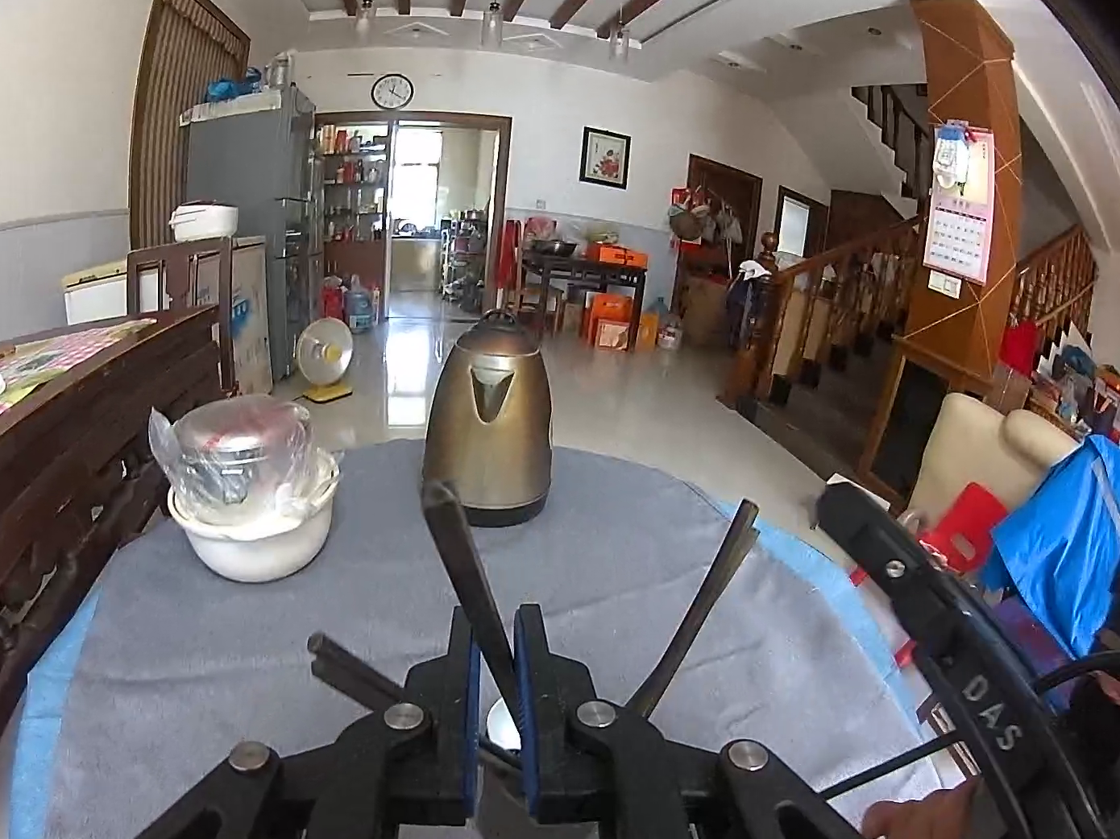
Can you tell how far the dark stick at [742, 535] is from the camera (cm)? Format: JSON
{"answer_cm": 17.7}

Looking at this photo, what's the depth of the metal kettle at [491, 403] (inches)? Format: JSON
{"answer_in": 19.9}

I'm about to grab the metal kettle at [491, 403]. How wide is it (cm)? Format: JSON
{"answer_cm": 13.4}

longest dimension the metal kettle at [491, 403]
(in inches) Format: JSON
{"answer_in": 9.4}

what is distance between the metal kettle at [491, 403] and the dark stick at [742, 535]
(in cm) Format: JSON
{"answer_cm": 35.8}

